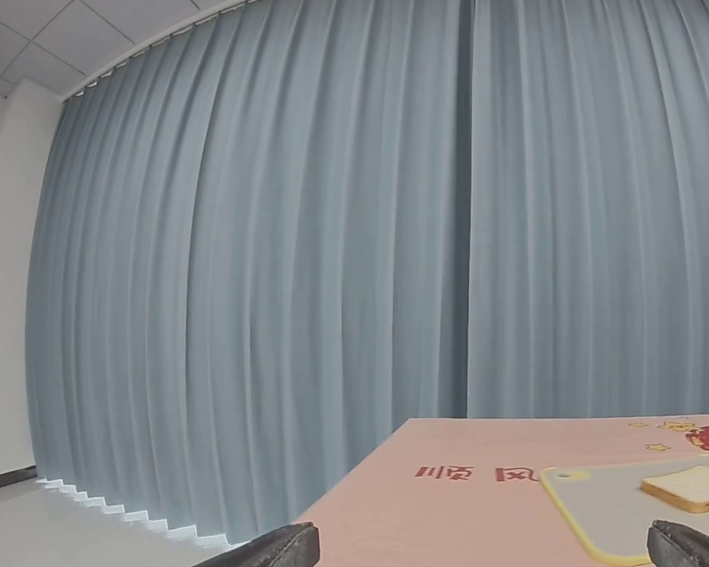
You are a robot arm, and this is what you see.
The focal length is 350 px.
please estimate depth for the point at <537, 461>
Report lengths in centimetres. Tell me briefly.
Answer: About 35.8cm from the camera.
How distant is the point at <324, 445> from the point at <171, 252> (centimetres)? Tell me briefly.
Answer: Best guess: 111.8cm.
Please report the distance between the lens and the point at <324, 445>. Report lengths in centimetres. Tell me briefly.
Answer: 128.2cm, roughly.
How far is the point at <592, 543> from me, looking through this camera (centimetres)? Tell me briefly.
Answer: That's 16.3cm.
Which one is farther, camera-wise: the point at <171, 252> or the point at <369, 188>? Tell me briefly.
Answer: Farther: the point at <171, 252>
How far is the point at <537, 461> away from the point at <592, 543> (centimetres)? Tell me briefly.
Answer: roughly 20.8cm
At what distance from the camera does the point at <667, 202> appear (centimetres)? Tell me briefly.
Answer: Roughly 94.9cm from the viewpoint.
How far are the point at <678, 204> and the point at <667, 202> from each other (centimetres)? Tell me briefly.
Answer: ~4.9cm
